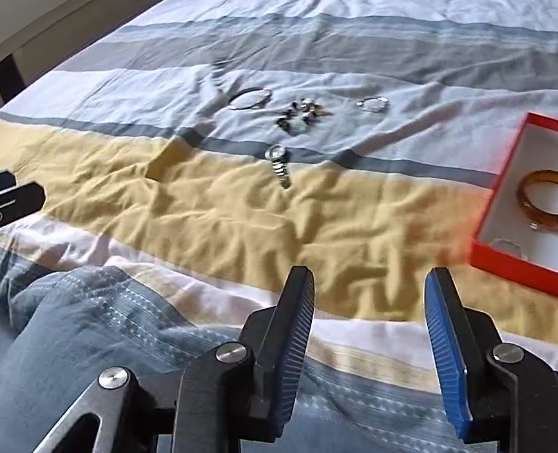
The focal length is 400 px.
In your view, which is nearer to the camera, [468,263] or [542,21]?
[468,263]

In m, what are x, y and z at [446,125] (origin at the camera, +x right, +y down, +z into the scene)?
(0.206, -0.124, 0.450)

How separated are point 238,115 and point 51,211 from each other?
11.94 inches

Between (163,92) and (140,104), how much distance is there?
1.86 inches

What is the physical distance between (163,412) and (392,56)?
0.63m

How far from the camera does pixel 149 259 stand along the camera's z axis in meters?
0.41

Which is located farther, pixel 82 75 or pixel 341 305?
pixel 82 75

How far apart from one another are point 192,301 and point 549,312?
0.30m

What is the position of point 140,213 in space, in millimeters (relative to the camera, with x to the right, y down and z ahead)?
(-163, -11, 446)

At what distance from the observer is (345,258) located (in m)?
0.35

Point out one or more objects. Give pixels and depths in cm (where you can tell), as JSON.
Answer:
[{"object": "thin bangle", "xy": [248, 99]}, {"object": "folded blue blanket", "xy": [58, 336], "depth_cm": 32.2}, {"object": "watch", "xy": [280, 162], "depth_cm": 46.7}, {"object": "amber bangle", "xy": [551, 191]}, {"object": "small bracelet", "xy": [374, 104]}]

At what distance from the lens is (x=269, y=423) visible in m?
0.07

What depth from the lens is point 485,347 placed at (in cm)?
7.7

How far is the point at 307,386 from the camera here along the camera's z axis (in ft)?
0.92

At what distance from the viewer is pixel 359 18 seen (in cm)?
72.6

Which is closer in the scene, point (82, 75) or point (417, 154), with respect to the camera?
point (417, 154)

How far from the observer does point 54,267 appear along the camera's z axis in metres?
0.43

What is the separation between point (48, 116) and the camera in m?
0.70
